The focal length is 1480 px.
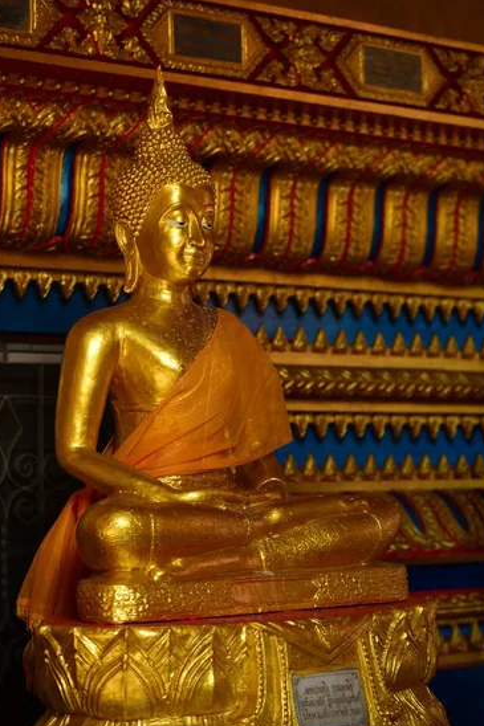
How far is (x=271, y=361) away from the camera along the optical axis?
14.2 feet

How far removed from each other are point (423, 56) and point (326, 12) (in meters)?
0.38

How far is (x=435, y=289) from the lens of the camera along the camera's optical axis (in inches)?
202

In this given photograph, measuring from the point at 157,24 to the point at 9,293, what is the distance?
898 mm

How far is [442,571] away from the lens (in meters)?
4.88

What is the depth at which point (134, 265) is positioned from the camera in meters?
3.97

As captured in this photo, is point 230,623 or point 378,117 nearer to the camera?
point 230,623

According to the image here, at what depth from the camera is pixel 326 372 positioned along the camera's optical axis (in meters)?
4.79

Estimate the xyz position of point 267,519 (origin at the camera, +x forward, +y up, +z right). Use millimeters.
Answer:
(3663, -389, 62)

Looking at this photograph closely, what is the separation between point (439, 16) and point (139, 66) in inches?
56.0

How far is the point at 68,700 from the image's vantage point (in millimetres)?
3362

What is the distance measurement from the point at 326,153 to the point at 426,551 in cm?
131

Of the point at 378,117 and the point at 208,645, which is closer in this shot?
the point at 208,645

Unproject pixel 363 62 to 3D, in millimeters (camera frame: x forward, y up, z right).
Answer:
(4625, 939, 382)

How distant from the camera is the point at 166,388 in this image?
383cm

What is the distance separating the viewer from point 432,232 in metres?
4.95

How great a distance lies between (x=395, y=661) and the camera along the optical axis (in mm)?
3639

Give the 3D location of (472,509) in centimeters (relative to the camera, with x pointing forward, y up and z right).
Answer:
(494, -49, 77)

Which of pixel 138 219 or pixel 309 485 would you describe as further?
pixel 309 485

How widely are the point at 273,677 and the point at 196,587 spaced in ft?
0.92

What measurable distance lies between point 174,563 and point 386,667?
59 centimetres
